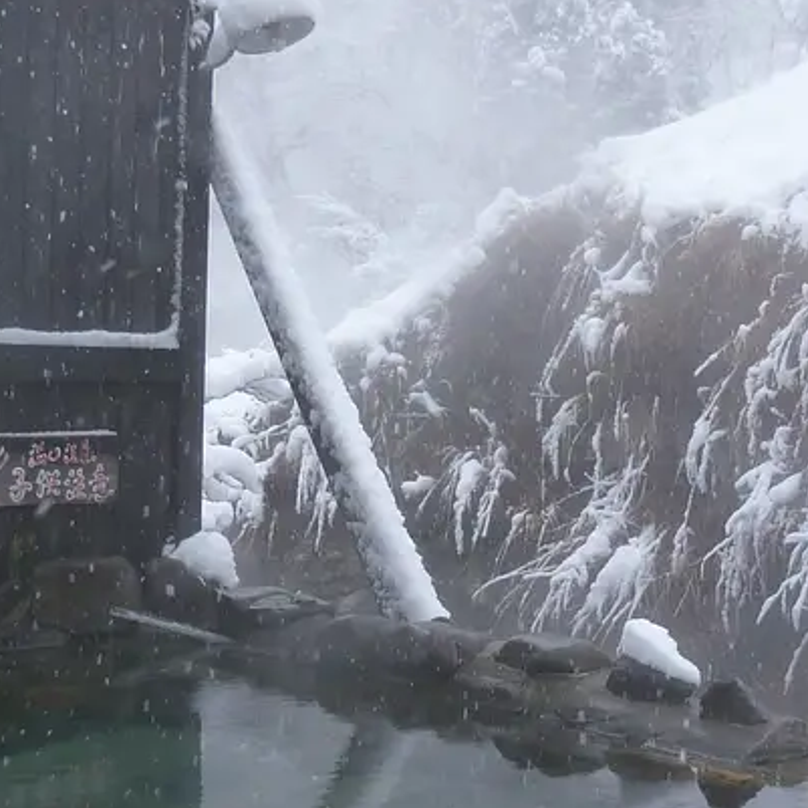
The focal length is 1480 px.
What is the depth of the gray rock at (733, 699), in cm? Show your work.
Edge pixels: (698, 707), (769, 717)
True size ~ 30.5 cm
Apparent size = sqrt((769 - 698)**2 + (717 - 707)**2) = 72 px
Depth = focal length * true size / apparent size = 1480 * 30.5 / 72 = 626.9 cm
